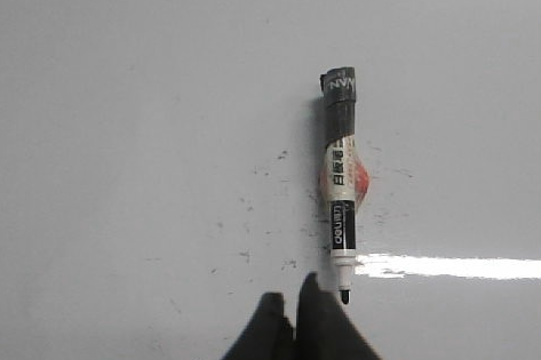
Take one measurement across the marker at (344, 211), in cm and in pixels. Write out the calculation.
Real size ~ 13.6 cm
Edges: (344, 68), (344, 303)
Size in the image = 303 - 68 = 235 px
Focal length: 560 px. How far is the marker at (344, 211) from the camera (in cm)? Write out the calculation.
Depth = focal length * real size / size in the image = 560 * 13.6 / 235 = 32.4 cm
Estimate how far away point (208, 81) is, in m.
0.360
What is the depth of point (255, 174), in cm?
35.0
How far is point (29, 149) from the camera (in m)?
0.354
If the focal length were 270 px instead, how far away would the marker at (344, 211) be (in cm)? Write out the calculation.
Depth = focal length * real size / size in the image = 270 * 13.6 / 235 = 15.6 cm
